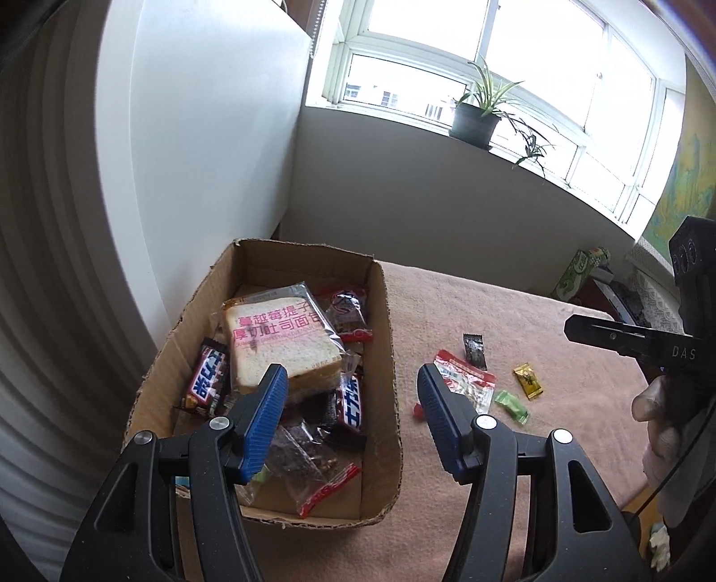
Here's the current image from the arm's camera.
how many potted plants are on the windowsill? there's one potted plant on the windowsill.
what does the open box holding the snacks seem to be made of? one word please cardboard
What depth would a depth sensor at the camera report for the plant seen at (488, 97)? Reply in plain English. It's 22.3 in away.
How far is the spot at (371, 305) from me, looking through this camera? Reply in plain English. The depth is 11.3 in.
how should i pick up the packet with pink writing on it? grip it gently by the sides and lift slowly so you don't squash the soft bread inside.
